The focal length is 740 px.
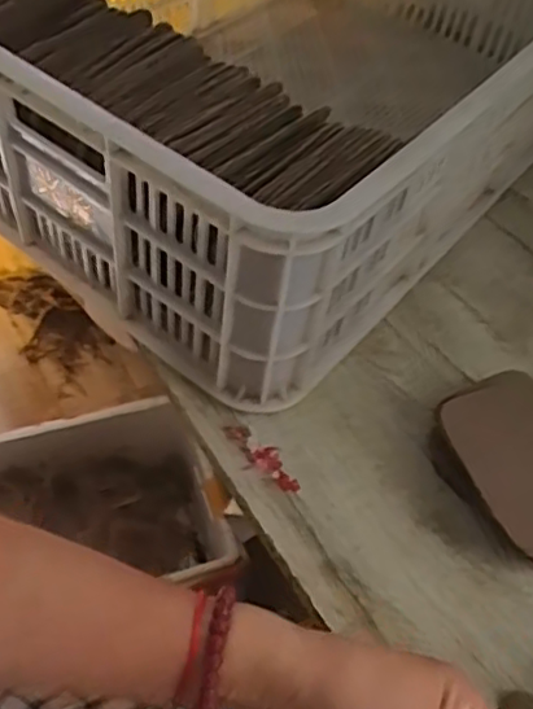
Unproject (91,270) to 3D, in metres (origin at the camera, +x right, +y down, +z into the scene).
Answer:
(-0.142, -0.070, 0.592)

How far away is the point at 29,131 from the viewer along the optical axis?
1.748 feet

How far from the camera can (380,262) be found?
1.874 ft

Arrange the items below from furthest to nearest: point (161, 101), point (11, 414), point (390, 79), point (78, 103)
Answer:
point (11, 414) → point (390, 79) → point (161, 101) → point (78, 103)

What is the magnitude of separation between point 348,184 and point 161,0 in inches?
21.17

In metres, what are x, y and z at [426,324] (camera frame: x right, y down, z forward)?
(0.138, -0.027, 0.637)

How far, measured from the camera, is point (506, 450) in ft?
1.65

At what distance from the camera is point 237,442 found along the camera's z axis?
1.784 feet

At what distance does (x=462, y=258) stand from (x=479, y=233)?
4.2 centimetres

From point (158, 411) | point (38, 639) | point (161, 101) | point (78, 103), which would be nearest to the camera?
point (38, 639)

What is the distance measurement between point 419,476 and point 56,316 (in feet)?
3.19

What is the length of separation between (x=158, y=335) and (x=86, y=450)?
1.705ft

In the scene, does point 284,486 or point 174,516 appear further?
point 174,516

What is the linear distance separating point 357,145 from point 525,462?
9.36 inches

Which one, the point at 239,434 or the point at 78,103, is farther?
the point at 239,434

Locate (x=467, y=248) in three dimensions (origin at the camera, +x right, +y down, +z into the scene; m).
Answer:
(0.193, -0.104, 0.704)

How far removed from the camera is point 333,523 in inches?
20.00

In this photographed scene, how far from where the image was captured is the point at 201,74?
51.4cm

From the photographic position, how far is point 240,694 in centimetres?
35.4

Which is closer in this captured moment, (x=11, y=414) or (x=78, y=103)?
(x=78, y=103)

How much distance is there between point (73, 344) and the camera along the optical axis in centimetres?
133.7

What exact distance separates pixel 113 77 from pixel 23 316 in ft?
3.08

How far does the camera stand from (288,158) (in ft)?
1.52
